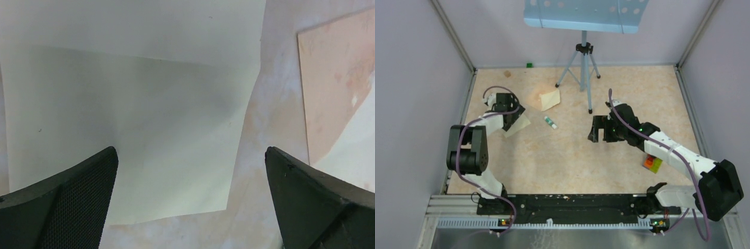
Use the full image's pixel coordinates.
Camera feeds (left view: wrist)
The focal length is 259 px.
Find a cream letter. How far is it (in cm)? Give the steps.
Pixel: (131, 85)
Opposite edges: (4, 101), (248, 101)
Span in the image = 248 − 4 = 244 px
True span ≈ 14.1 cm
Distance from the camera = focal length × true span ÷ span in the image = 259 × 14.1 ÷ 244 = 15.0 cm
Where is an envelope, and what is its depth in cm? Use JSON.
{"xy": [362, 79], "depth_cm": 21.3}
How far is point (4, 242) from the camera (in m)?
0.06
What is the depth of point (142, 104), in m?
0.15
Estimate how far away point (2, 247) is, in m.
0.06
